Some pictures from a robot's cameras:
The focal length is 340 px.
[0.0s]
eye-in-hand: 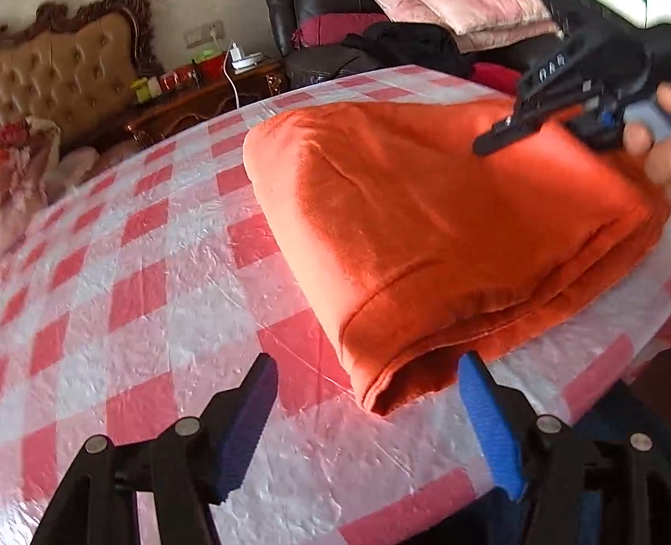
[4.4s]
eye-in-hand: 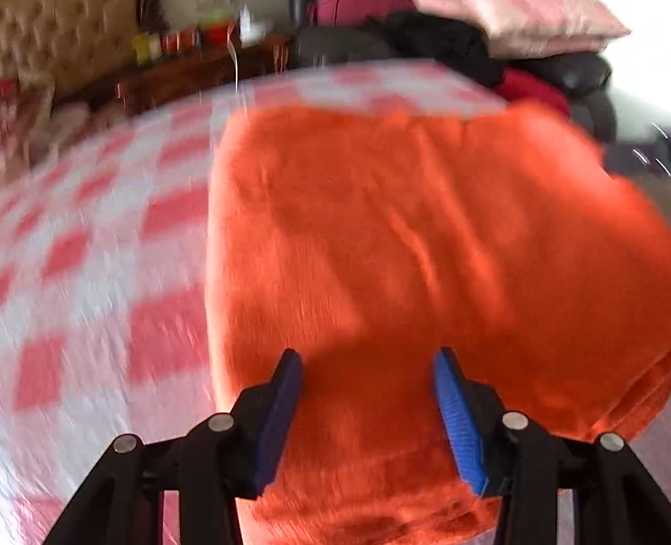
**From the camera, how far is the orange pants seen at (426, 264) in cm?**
13.6 centimetres

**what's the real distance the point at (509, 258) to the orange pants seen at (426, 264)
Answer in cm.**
3.9 centimetres

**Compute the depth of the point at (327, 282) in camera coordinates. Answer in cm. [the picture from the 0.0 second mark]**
14.2 centimetres

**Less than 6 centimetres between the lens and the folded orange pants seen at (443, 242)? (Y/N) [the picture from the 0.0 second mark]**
N

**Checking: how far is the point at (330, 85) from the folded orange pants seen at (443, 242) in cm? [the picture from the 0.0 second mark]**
46.1 centimetres

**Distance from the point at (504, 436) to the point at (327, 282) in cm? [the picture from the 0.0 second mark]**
9.3 centimetres

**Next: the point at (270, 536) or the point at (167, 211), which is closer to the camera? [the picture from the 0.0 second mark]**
the point at (270, 536)

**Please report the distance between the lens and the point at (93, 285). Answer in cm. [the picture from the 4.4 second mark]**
18.0 centimetres

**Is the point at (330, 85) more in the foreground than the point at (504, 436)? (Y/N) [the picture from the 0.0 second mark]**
N

